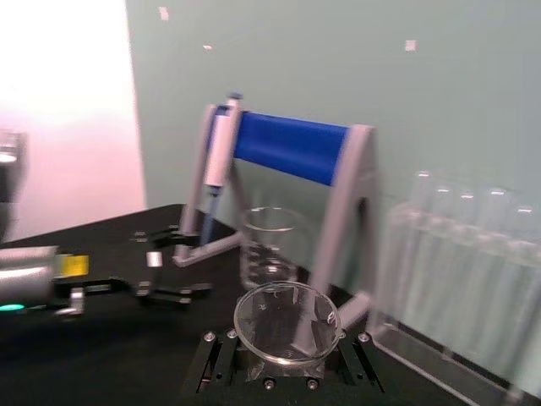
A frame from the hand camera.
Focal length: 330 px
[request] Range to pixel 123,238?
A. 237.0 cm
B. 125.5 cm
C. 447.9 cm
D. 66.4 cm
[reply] D
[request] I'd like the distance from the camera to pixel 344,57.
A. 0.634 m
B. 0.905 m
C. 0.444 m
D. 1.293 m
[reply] C
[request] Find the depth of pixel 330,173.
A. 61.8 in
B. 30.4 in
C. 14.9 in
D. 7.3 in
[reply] C
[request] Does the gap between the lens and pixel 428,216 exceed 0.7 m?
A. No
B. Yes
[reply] A
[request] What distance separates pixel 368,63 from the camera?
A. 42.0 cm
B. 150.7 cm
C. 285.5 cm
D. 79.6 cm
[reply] A
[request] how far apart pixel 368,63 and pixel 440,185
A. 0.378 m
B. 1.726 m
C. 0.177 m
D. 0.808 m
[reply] C
